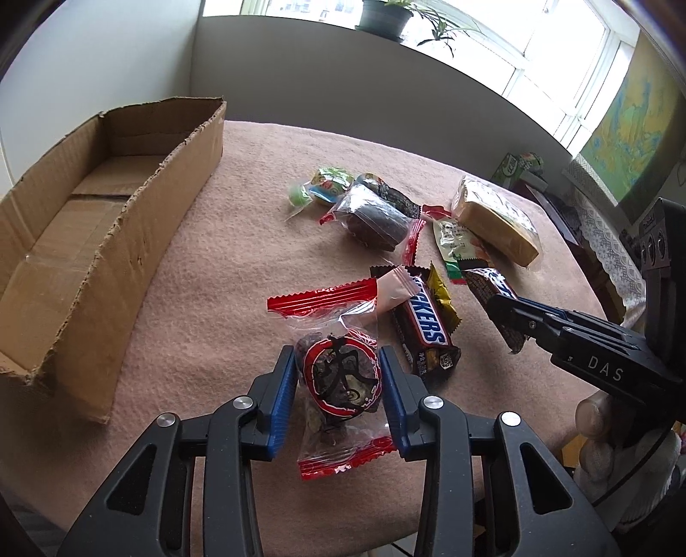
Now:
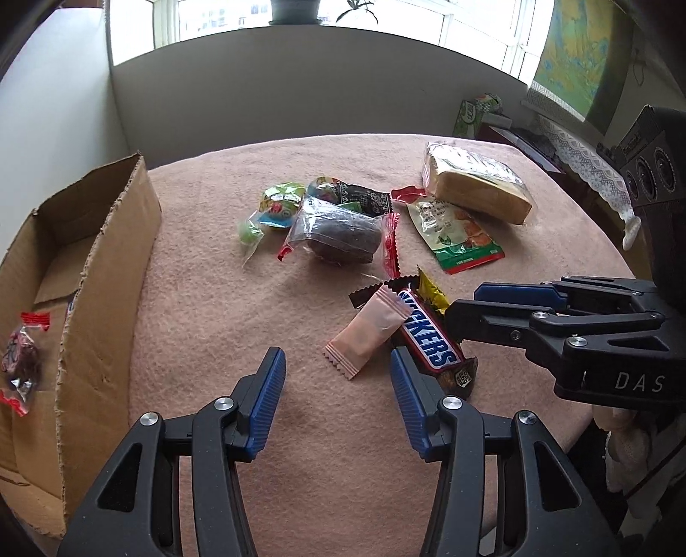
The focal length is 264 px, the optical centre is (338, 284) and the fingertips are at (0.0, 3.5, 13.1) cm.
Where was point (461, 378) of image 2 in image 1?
[445, 360]
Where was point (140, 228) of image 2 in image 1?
[205, 161]
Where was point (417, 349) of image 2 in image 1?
[415, 323]
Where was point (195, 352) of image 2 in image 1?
[226, 272]
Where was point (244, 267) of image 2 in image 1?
[286, 222]
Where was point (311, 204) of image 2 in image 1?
[358, 189]
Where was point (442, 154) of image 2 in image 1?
[474, 187]
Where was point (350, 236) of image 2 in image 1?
[384, 223]
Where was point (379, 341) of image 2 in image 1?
[387, 307]
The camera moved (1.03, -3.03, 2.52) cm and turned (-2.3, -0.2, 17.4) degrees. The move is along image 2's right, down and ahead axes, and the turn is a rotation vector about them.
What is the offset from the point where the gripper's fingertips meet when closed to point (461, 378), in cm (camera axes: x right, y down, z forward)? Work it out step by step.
In image 1: (445, 360)
Lens distortion: too large to triangulate
Depth ≈ 12.1 cm
Right of the camera ≈ 6.5 cm
Down from the camera ≈ 4.9 cm
Offset = (right, down, depth) − fingertips = (6.5, 4.9, 12.1) − (0.0, 3.5, 13.1) = (6.5, 1.4, -1.0) cm
Between the fingers? no
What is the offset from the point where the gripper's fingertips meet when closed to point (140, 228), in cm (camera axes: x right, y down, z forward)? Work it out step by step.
In image 1: (205, 161)
Lens distortion: too large to triangulate
Depth ≈ 14.5 cm
Right of the camera ≈ -14.0 cm
Down from the camera ≈ -4.0 cm
Offset = (right, down, depth) − fingertips = (-14.0, -4.0, 14.5) − (0.0, 3.5, 13.1) = (-14.0, -7.5, 1.4) cm
Between the fingers? no
